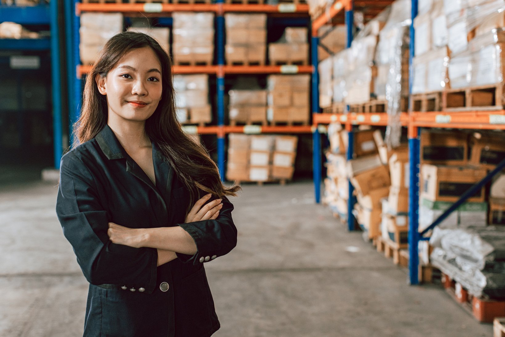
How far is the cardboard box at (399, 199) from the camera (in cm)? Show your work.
Edges: (397, 186), (397, 213)
True size ≈ 26.2 cm
Apparent size = 213 - 186 = 27 px
Focal length ≈ 480 px
Distance from the camera = focal length * true size / apparent size = 480 * 26.2 / 27 = 465.8 cm
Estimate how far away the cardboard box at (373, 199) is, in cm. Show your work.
Edges: (357, 201), (389, 191)
True size ≈ 37.2 cm
Apparent size = sqrt((389 - 357)^2 + (201 - 191)^2) = 34 px
Distance from the camera = focal length * true size / apparent size = 480 * 37.2 / 34 = 525.2 cm
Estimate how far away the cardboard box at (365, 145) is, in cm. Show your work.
Edges: (365, 130), (365, 155)
True size ≈ 31.5 cm
Apparent size = 155 - 130 = 25 px
Distance from the camera = focal length * true size / apparent size = 480 * 31.5 / 25 = 604.8 cm
